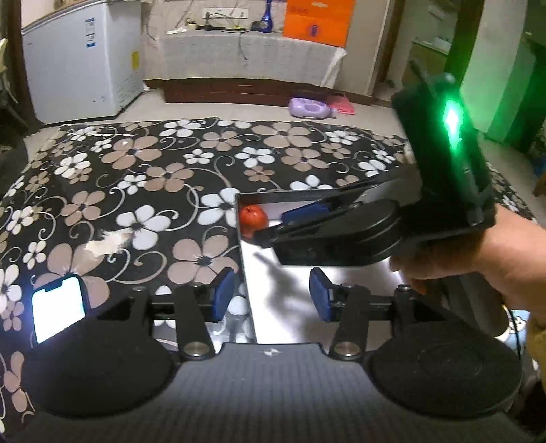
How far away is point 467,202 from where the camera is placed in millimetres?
98

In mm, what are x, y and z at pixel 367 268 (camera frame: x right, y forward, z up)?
(102, 259, -58)

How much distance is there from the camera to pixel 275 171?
0.369m

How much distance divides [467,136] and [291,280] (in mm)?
195

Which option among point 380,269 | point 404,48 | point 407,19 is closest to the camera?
point 380,269

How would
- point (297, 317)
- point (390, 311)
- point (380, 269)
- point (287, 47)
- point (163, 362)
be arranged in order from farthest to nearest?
point (287, 47) → point (380, 269) → point (297, 317) → point (390, 311) → point (163, 362)

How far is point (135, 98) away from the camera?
1647 mm

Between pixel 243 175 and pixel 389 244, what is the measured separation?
25.7cm

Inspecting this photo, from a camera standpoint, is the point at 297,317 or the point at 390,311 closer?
the point at 390,311

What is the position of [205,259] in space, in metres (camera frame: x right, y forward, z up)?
(-0.068, 0.250, -0.046)

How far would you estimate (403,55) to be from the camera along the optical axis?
2631 millimetres

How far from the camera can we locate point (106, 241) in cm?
24.4

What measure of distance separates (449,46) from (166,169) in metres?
3.268

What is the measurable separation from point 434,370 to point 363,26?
7.347 feet

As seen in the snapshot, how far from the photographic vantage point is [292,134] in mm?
456

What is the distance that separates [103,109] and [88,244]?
159.3 cm

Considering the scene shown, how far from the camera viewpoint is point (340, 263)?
0.143 meters

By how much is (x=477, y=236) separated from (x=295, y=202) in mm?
197

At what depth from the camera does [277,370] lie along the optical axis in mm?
53

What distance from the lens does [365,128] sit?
1.646 metres

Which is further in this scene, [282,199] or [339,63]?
[339,63]

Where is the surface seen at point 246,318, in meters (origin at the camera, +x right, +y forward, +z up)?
(-0.023, 0.211, -0.091)

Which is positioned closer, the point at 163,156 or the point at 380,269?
the point at 380,269
